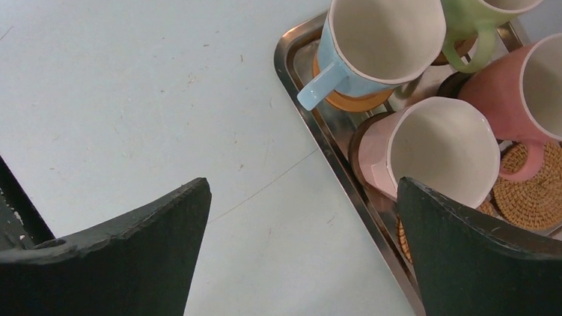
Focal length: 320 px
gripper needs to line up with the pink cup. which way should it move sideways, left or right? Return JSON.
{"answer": "right"}
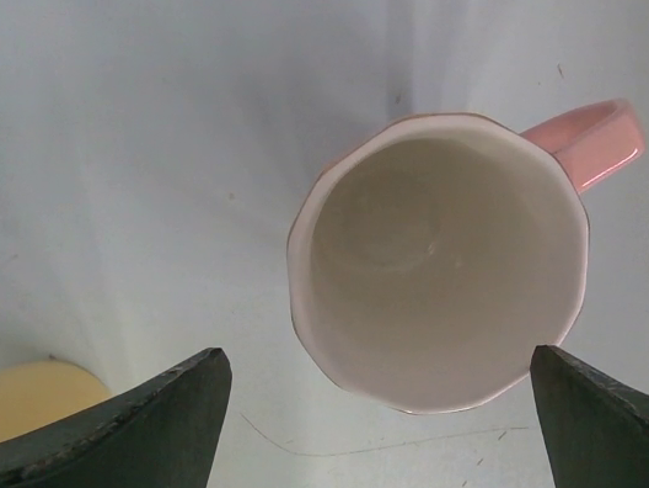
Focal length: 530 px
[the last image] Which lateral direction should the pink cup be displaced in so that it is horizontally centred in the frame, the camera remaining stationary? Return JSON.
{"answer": "left"}
